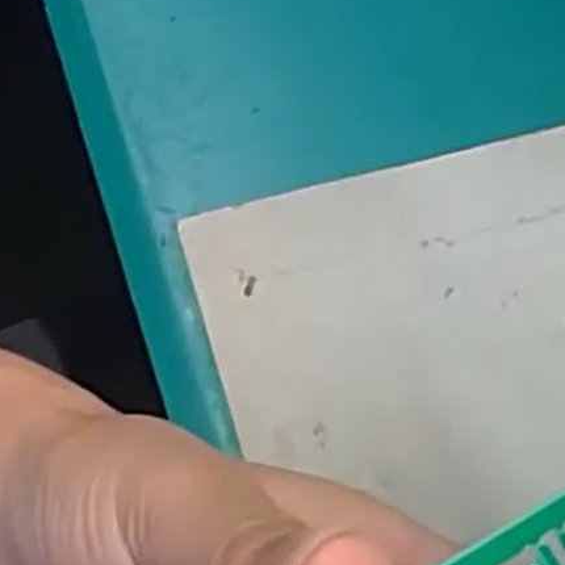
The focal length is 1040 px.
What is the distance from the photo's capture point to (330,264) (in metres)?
0.301

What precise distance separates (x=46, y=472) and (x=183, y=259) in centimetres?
10.1

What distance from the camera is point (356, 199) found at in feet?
1.008

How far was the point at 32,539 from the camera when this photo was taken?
20.3 cm

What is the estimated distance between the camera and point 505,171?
12.45 inches

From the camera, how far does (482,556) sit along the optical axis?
0.149 m

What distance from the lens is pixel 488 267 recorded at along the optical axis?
310 millimetres

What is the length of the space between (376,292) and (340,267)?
0.041ft

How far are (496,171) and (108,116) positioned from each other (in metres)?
0.117

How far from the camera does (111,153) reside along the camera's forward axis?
30.6 centimetres

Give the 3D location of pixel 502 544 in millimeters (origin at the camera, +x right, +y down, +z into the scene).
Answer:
(30, 36, 149)

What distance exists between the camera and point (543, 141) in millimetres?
320

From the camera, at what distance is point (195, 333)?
0.292 meters

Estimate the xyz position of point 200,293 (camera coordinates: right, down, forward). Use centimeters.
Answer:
(-2.3, 0.3, 29.1)

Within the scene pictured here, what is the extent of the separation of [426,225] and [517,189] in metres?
0.031

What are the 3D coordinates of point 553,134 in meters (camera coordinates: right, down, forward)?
(0.082, -0.045, 0.321)
